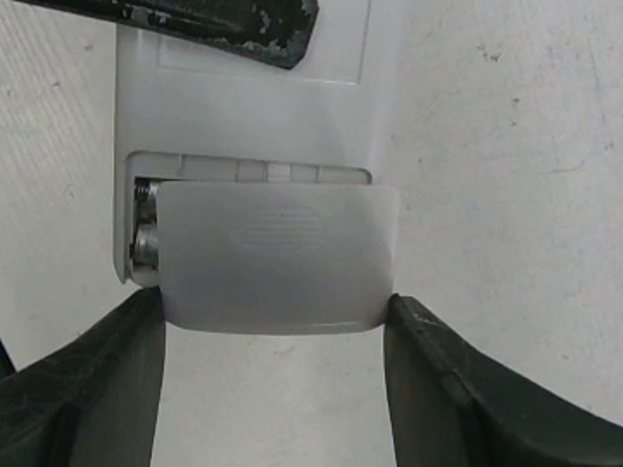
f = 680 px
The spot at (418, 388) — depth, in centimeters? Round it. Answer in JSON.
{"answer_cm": 11}
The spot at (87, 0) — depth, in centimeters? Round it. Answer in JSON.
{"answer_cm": 11}
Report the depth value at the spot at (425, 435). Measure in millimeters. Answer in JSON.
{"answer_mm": 107}
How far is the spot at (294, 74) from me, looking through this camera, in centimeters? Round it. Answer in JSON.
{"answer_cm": 13}
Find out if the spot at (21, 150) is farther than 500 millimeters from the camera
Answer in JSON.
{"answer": false}
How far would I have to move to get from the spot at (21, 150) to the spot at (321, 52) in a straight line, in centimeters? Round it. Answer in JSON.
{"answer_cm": 22}
